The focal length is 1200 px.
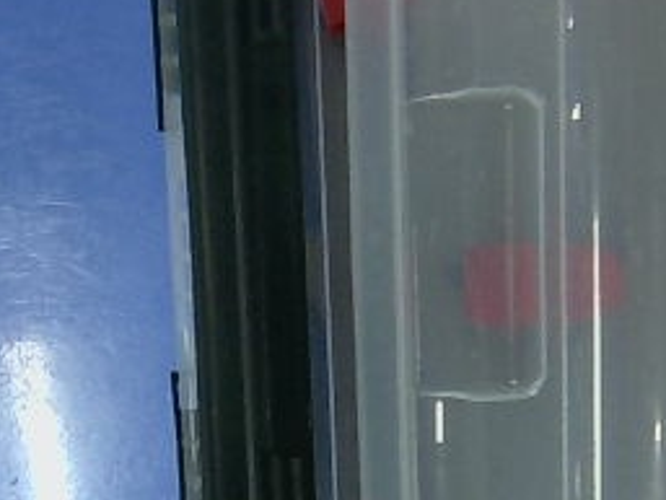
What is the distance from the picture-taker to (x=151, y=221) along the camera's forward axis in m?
0.500

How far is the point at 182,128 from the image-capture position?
1.078 feet

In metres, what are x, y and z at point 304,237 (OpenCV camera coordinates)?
(-0.008, -0.003, 0.338)

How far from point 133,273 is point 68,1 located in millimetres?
113

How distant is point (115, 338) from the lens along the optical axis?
0.500m

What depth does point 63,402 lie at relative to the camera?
1.639 ft

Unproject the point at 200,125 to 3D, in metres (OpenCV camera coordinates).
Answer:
(-0.036, -0.033, 0.326)

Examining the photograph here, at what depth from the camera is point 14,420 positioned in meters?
0.498

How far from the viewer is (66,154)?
1.629ft

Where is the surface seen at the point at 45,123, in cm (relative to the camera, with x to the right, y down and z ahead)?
(-11.8, -5.2, 49.6)

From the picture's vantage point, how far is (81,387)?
500 millimetres

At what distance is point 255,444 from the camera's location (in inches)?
12.96

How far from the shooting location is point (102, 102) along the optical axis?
497 millimetres
